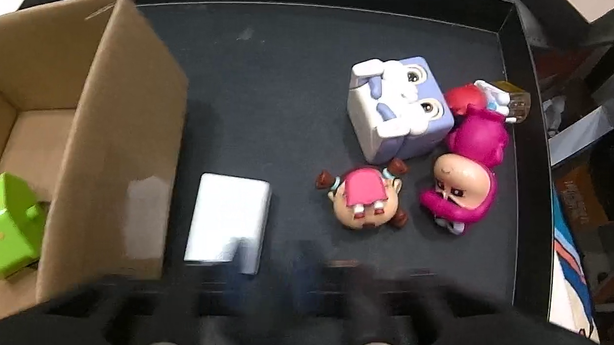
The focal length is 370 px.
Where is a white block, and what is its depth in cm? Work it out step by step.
Position in the image: (229, 222)
Opposite edges: (193, 215), (265, 229)
Size in pixels = sqrt((265 - 193)^2 + (229 - 215)^2) = 73 px
True size: about 3.8 cm
Distance = focal length * true size / size in pixels = 370 * 3.8 / 73 = 19.3 cm
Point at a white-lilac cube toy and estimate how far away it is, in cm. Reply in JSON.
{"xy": [399, 105], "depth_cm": 17.2}
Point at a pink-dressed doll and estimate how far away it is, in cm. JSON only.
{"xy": [366, 198], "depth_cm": 15.6}
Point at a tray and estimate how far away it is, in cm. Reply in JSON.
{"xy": [526, 179], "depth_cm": 17.9}
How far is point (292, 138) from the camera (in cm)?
21.4
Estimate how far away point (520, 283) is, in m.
0.164
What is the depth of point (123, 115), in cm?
14.0
